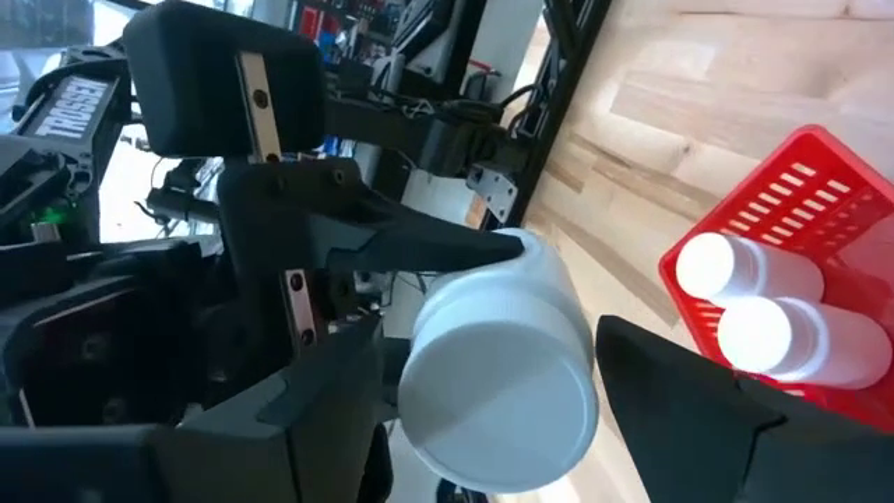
Going 200 mm along the direction the fingers point: short of the red basket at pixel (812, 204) still? Format: JSON -> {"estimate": false}
Compute the depth of the white cap at pixel (718, 271) in camera coordinates. (Unit: millimeters) No need to be exact. Format: JSON -> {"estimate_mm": 234}
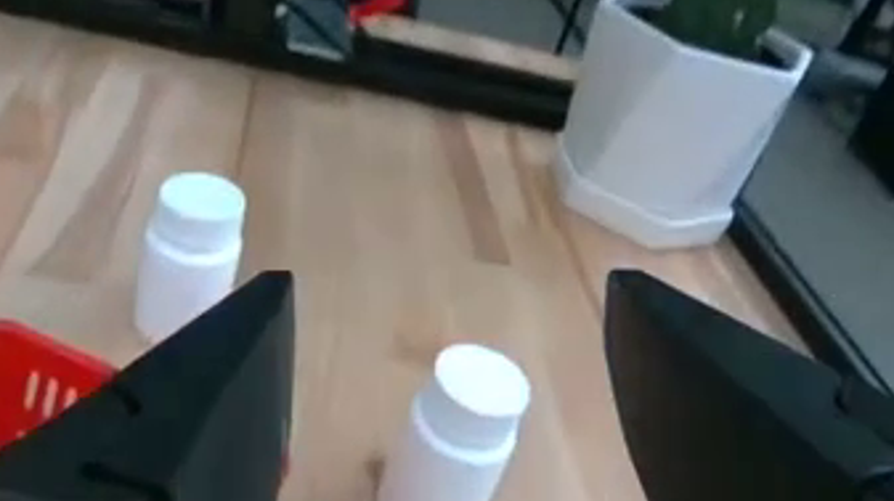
Going 500 mm along the direction the fingers point: short of the cap at pixel (200, 200) still? Format: JSON -> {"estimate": false}
Compute the depth of the basket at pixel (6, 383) in camera coordinates. (Unit: millimeters) No need to be exact. Format: JSON -> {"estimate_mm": 287}
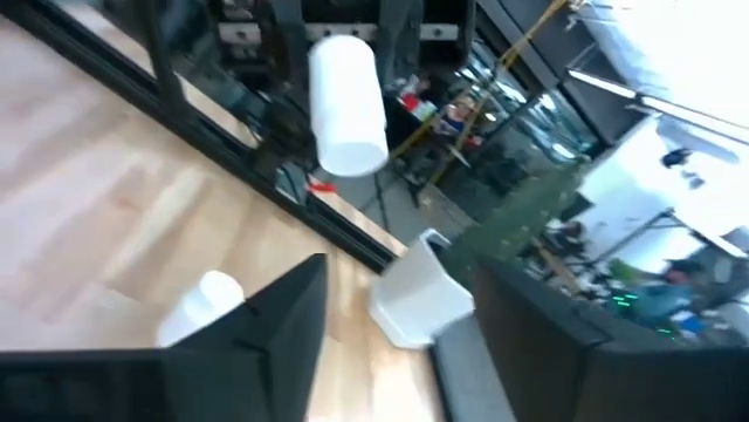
Going 850 mm along the direction the fingers point: short of the white pot at pixel (419, 300) still? Format: JSON -> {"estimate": false}
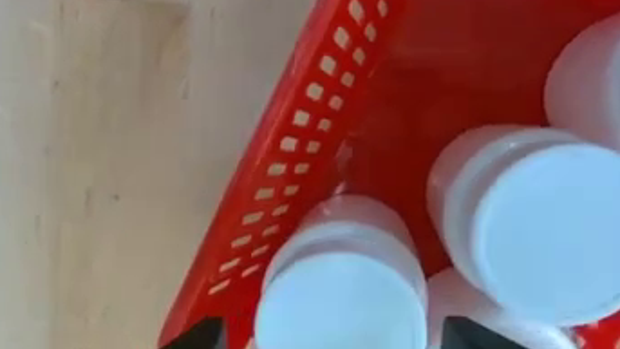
Going 180 mm along the direction the fingers point: short of the basket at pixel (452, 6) still? Format: JSON -> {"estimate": false}
